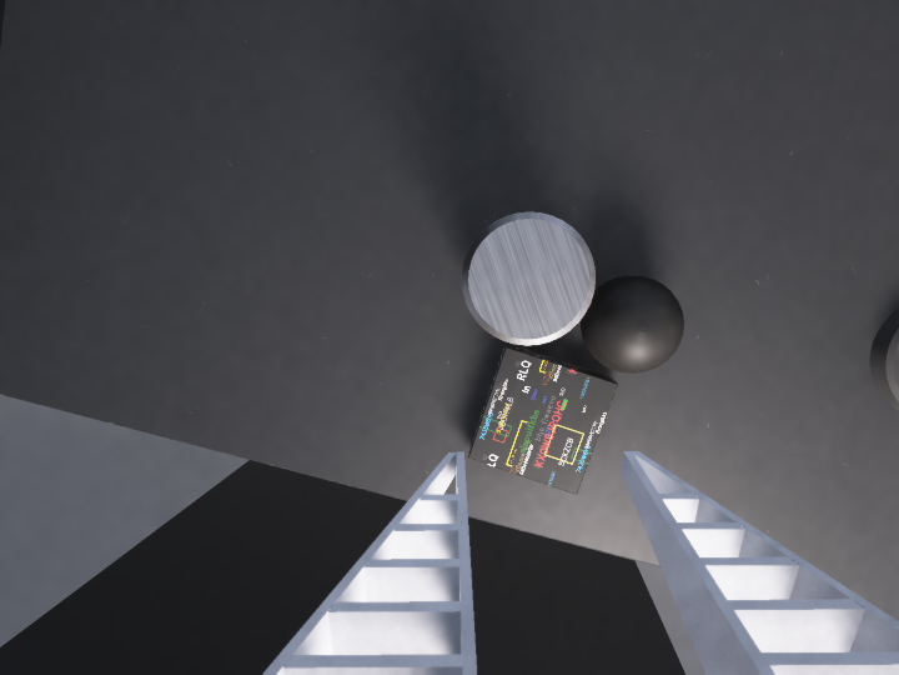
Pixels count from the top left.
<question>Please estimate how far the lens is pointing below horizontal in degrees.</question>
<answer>81</answer>
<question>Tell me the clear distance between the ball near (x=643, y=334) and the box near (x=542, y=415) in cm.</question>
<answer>1.1</answer>
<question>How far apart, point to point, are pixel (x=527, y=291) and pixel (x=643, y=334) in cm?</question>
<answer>9.0</answer>
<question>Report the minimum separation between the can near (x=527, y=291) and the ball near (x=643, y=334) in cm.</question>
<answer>0.9</answer>
